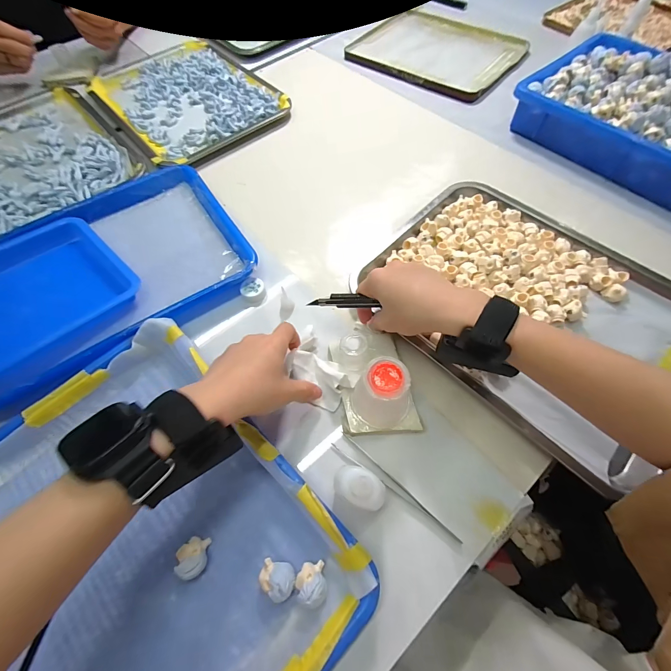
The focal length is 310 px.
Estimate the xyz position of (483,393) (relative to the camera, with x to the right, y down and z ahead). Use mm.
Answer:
(144, 56, 302)

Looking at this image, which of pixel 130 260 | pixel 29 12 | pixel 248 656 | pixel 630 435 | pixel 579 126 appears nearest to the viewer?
pixel 630 435

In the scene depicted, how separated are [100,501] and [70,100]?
2.528 feet

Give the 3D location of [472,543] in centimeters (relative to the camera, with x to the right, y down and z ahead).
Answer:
(11.6, 17.6, 26.3)

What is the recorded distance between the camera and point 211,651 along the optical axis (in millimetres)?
234

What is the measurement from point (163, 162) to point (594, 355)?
596 millimetres

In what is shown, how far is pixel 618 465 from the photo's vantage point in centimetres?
28.5

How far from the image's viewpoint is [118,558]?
25.4 cm

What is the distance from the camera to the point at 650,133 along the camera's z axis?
404 millimetres

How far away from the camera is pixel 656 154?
395 millimetres

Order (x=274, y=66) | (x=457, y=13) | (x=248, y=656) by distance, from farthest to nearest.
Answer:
1. (x=457, y=13)
2. (x=274, y=66)
3. (x=248, y=656)

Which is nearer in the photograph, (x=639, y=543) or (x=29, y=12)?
(x=639, y=543)

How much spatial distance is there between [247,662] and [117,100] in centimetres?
83.9

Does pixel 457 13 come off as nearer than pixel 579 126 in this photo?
No

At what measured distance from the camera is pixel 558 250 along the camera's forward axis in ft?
1.257

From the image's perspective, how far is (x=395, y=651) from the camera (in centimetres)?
23.3

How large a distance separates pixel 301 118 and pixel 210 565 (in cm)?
65.0

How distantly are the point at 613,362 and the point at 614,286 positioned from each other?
0.227m

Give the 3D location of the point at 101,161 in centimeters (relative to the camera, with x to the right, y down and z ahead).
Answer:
(-37.3, -27.7, 49.4)

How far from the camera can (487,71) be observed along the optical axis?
58.1 centimetres

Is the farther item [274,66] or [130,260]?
[274,66]

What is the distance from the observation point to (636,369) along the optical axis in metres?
0.186

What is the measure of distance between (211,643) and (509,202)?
56.2 cm
